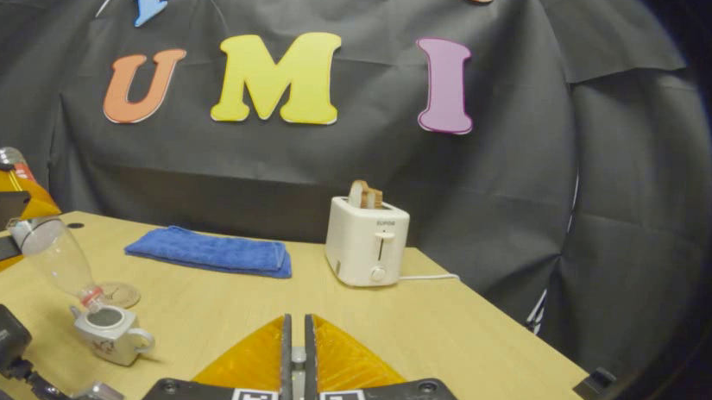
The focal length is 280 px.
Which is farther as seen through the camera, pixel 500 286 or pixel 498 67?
pixel 500 286

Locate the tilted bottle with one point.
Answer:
(62, 257)

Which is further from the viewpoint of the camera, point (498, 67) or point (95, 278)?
point (498, 67)

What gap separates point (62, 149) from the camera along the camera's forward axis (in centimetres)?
57.9

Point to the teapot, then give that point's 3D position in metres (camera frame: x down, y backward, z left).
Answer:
[110, 330], at (0.134, -0.154, 0.210)

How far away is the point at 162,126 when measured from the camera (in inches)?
25.78

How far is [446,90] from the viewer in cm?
64.5

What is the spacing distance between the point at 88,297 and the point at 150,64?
34.06 inches

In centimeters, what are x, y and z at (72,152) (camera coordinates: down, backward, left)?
(-22.0, -61.2, 97.2)

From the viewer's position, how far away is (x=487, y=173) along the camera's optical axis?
68.6 cm

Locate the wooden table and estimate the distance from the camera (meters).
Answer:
(455, 343), 0.337 meters

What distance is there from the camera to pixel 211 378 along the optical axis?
0.072 metres

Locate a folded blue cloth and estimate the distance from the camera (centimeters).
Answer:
[209,251], 50.8 centimeters

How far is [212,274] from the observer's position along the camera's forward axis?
456 mm

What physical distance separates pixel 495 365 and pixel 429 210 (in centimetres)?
48.7

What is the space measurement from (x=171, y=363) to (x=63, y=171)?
0.984 meters

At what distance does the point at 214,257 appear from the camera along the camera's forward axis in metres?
0.488

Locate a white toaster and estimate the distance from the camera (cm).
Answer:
[367, 240], 48.6 cm

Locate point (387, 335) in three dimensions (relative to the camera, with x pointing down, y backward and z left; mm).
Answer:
(208, -351, -52)

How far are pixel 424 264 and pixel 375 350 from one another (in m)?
0.387

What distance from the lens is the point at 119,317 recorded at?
181mm
